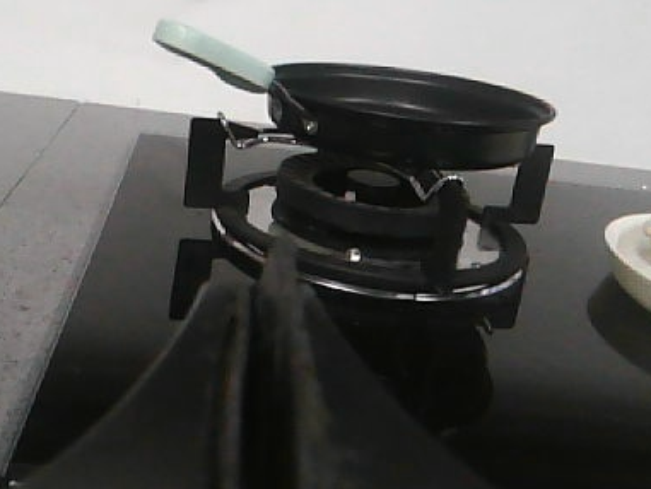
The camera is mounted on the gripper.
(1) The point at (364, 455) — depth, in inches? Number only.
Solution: 3.1
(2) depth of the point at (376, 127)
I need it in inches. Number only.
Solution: 14.9
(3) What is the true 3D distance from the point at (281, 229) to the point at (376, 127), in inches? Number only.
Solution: 3.6
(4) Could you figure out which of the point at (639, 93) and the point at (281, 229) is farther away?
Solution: point at (639, 93)
